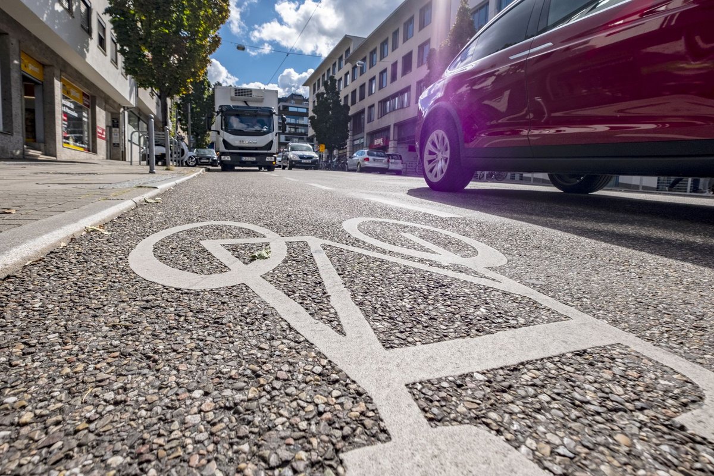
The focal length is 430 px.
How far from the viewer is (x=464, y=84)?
539 cm

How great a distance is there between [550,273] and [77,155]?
22.3 meters

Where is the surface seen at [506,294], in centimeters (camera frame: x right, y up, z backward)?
(62, -23, -178)

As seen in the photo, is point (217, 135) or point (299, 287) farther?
point (217, 135)

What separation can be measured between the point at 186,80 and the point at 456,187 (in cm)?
1445

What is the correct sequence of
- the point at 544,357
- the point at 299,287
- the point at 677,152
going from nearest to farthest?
the point at 544,357
the point at 299,287
the point at 677,152

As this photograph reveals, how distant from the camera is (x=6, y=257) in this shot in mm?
1855

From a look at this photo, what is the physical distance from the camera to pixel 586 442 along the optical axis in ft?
2.86

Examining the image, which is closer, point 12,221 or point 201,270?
point 201,270

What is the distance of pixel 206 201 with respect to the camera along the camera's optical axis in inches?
187

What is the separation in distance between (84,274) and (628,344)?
2132mm

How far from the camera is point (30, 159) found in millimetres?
15375

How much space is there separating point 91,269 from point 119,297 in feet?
1.55

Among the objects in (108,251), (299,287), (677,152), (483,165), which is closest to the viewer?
(299,287)

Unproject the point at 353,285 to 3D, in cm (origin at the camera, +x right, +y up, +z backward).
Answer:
(-1, -21, -185)

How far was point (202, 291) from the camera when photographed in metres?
1.74

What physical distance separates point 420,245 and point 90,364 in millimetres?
1915

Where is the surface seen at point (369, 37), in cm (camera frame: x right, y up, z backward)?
(137, 2158, -4622)

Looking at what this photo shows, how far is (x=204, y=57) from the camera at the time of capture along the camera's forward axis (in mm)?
16984

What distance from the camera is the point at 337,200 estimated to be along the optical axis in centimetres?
507

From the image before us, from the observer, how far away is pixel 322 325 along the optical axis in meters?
1.42

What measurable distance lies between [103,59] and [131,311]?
24480mm

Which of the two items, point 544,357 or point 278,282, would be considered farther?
point 278,282
